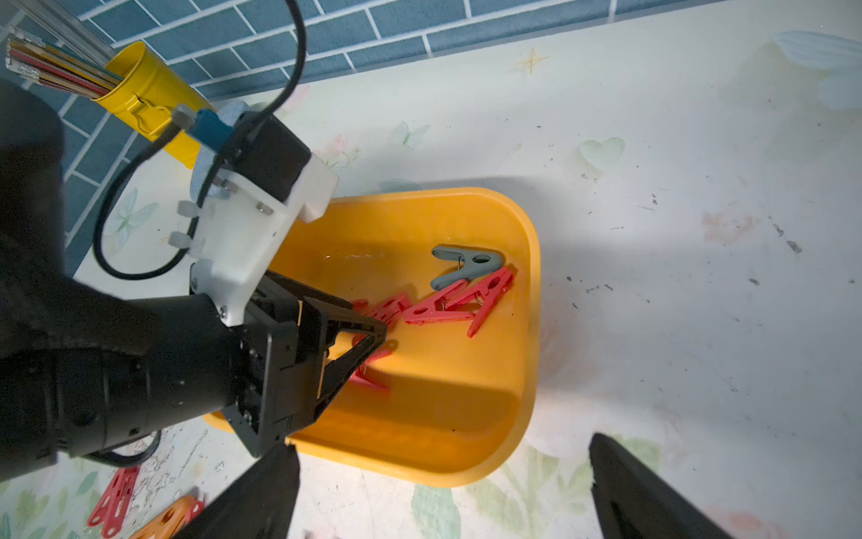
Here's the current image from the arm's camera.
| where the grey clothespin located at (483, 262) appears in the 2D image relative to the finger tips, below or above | above |
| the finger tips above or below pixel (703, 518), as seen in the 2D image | above |
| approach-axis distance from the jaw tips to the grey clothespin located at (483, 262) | 16 cm |
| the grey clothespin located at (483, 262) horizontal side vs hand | right |
